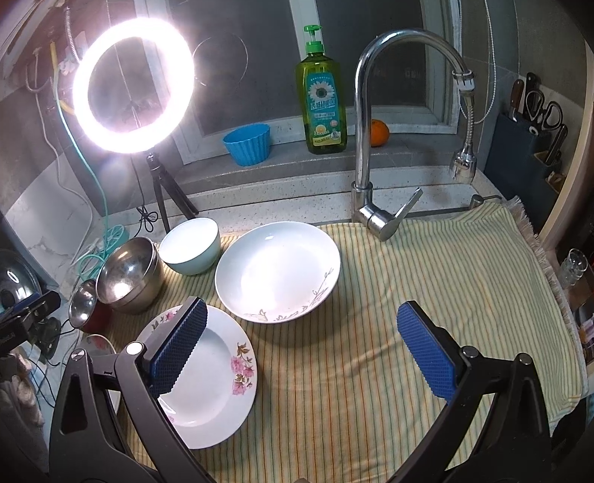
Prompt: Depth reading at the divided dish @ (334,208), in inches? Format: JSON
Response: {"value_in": null}

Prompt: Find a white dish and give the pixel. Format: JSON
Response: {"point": [277, 269]}

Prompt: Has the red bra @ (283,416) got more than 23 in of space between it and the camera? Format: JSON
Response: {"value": null}

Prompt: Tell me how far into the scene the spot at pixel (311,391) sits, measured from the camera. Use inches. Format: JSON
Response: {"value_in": 8.9}

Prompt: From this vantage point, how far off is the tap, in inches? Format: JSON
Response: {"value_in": 11.9}

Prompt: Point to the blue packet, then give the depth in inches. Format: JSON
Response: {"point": null, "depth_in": null}

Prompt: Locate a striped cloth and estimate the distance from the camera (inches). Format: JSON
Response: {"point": [430, 274], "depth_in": 11.7}

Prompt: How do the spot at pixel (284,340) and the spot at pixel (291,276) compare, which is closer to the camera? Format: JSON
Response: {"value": "spot at pixel (284,340)"}

